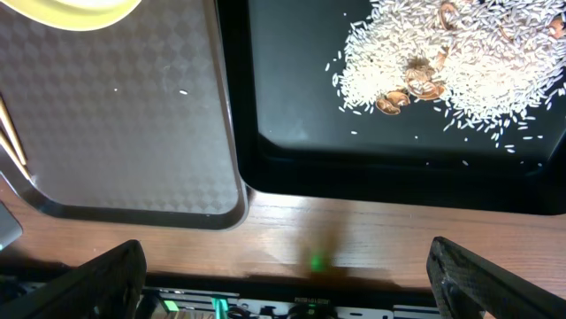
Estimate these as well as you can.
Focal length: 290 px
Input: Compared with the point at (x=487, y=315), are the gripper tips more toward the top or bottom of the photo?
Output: Top.
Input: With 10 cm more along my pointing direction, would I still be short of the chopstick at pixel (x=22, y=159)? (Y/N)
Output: Y.
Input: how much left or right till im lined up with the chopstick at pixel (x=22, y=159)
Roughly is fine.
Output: Left 31 cm.
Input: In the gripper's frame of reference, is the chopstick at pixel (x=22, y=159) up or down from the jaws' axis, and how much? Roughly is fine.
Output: Down 7 cm.
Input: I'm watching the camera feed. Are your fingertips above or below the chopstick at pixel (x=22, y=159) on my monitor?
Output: Below.
